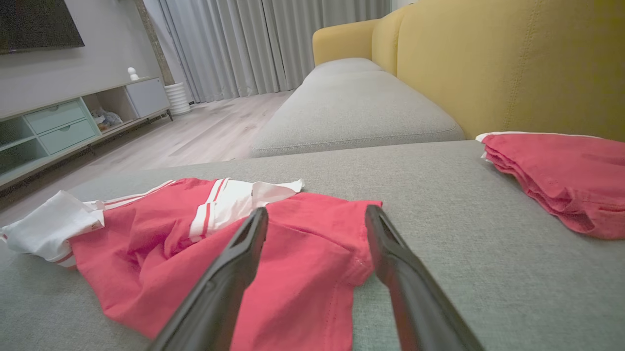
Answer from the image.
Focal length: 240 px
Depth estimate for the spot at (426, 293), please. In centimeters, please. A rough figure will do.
8
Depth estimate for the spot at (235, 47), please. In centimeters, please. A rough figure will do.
329
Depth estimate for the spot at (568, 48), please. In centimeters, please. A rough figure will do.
39
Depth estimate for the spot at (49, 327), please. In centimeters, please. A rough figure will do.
19
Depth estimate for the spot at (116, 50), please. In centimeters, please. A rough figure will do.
246
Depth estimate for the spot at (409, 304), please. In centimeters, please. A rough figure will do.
8
